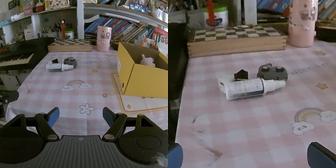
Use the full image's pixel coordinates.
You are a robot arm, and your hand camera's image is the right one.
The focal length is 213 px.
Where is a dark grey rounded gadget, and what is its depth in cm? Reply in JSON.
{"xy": [272, 73], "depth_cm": 42.2}
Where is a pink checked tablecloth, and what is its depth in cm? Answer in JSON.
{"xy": [259, 125], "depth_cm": 33.8}
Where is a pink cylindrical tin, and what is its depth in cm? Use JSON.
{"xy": [302, 24], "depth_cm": 59.8}
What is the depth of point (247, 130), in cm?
32.8
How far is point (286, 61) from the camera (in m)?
0.547
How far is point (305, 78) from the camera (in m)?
0.468
